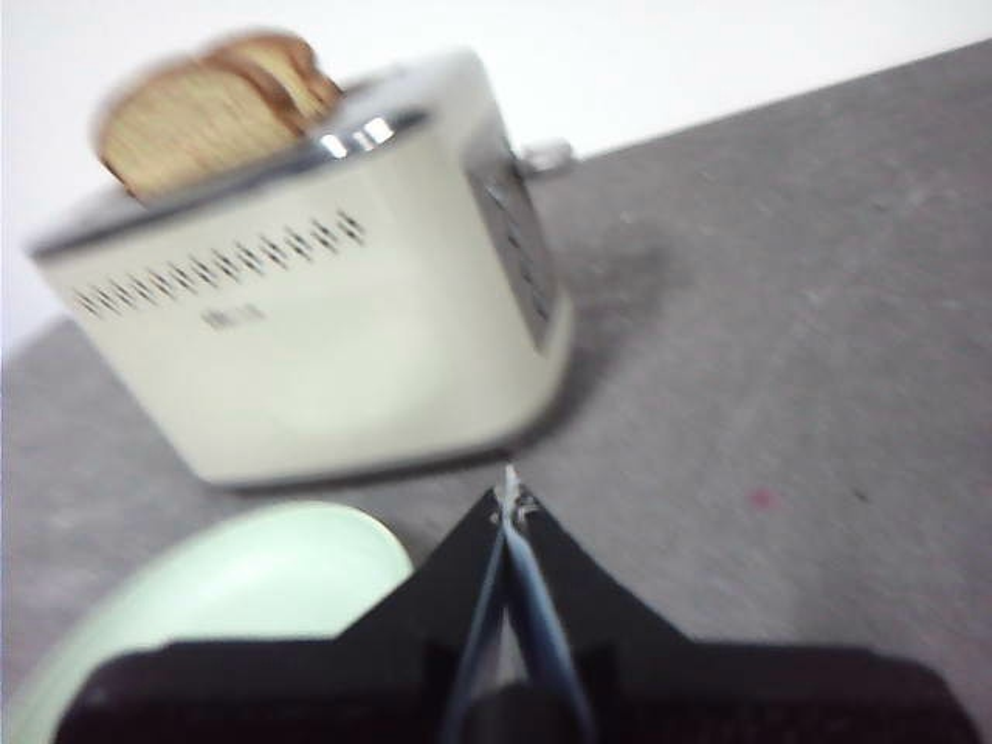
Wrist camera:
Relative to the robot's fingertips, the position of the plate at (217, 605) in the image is lower.
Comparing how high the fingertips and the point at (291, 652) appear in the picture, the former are higher.
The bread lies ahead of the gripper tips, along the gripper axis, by 22.9cm.
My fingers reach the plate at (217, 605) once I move 14.6cm to the left, 16.6cm down and 17.2cm forward.
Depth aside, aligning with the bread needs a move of 14.8cm to the left and 6.1cm up.
